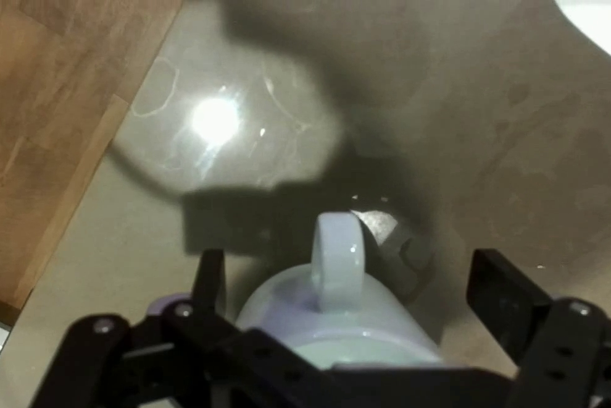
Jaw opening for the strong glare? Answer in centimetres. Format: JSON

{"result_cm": 2.0}

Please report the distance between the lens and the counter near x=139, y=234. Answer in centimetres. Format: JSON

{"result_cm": 19.7}

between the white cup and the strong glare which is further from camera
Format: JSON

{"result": "strong glare"}

